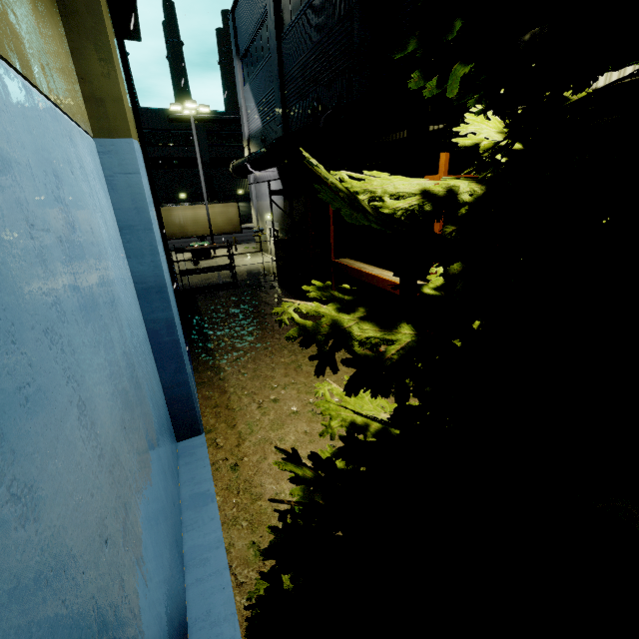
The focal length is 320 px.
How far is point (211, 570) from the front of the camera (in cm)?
393

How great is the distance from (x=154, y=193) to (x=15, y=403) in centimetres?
1414

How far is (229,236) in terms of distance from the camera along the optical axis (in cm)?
3800

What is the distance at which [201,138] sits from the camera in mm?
43375

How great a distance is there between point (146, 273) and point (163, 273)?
0.77 ft

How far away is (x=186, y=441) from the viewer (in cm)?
602

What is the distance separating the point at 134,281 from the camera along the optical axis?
16.0ft

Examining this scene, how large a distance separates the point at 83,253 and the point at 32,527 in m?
2.07

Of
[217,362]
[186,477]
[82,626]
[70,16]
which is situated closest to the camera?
[82,626]

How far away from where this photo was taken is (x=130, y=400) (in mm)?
3041

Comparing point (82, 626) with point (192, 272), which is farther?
point (192, 272)

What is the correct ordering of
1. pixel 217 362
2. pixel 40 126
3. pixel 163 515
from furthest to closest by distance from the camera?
pixel 217 362 > pixel 163 515 > pixel 40 126

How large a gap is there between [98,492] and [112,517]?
257 mm

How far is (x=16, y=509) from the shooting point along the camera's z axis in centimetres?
108

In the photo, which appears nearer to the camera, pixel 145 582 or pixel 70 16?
pixel 145 582

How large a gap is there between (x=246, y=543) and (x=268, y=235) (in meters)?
21.5

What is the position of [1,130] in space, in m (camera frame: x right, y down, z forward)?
(-1.57, -0.94, 1.58)

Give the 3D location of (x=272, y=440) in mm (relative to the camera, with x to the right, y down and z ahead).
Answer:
(-891, 2278, 6000)

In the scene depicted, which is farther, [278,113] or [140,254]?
[278,113]

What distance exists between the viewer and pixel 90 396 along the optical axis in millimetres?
2006

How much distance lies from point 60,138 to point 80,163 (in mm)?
559

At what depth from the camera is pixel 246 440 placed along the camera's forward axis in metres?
6.04

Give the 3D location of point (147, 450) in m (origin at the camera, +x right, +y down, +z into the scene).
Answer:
(-1.78, 1.36, 3.31)
